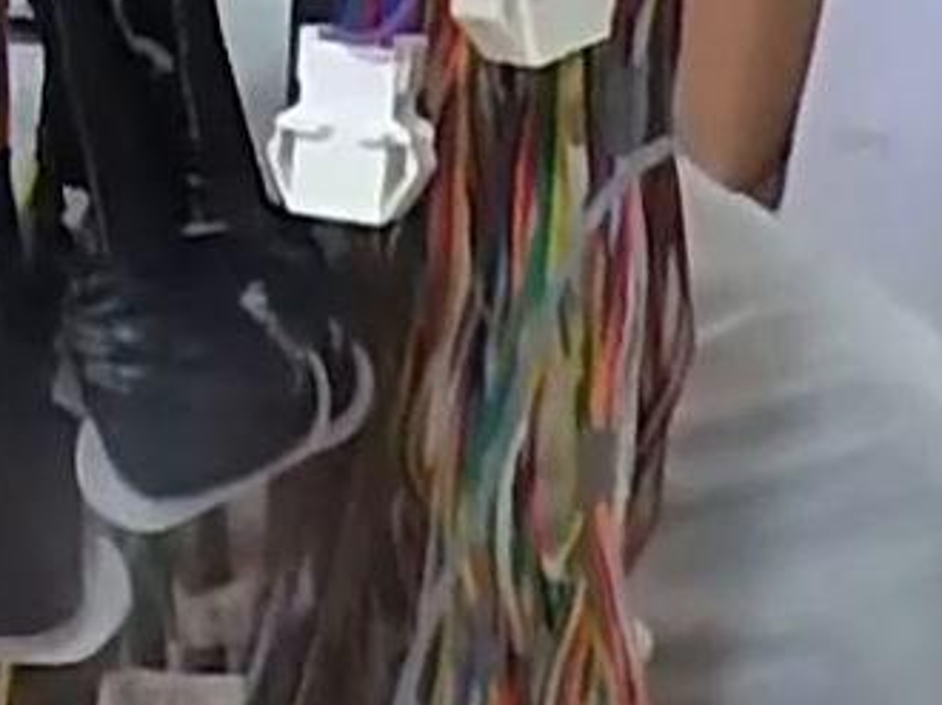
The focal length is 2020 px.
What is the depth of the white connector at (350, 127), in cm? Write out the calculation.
Edges: (360, 37), (362, 229)
Actual size ≈ 3.2 cm
Size in pixels = sqrt((362 - 360)^2 + (229 - 37)^2) = 192 px
Depth = focal length * actual size / size in pixels = 2020 * 3.2 / 192 = 33.7 cm
